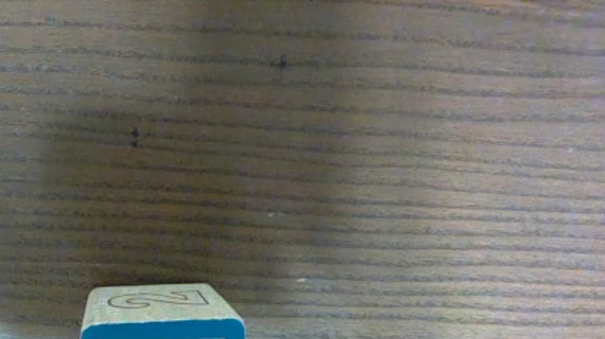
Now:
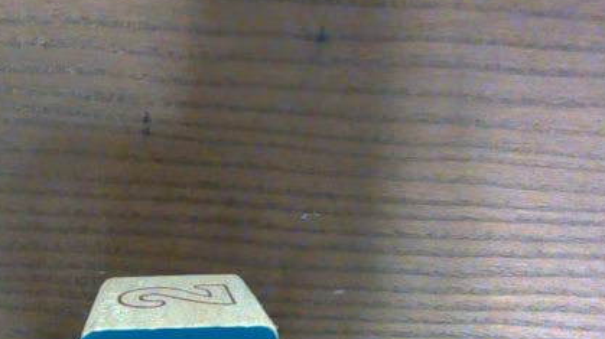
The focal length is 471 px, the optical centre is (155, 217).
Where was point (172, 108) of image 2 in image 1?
[156, 124]
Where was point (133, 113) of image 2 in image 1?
[123, 128]
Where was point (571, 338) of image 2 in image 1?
[499, 318]
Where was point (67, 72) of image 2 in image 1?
[66, 93]
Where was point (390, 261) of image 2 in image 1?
[345, 253]
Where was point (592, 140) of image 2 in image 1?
[511, 149]
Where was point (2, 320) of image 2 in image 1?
[10, 308]
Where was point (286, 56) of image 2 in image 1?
[253, 80]
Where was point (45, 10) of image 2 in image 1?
[48, 41]
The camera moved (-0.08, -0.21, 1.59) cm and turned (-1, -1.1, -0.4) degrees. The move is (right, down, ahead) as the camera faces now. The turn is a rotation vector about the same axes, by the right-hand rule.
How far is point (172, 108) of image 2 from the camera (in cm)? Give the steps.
Same point in image 1: (156, 124)
Lens distortion: small
With the camera's turn undone = (156, 124) rotated by (1, 1.1, 0.4) degrees = (166, 115)
Disparity in y = 115 - 108 = 7 px, too small to triangulate
Depth by eye ≈ 9.3 cm
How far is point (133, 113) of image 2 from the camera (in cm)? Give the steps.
Same point in image 1: (123, 128)
Lens distortion: small
With the camera's turn undone = (123, 128) rotated by (1, 1.1, 0.4) degrees = (133, 119)
Disparity in y = 119 - 113 = 6 px, too small to triangulate
Depth by eye ≈ 9.3 cm
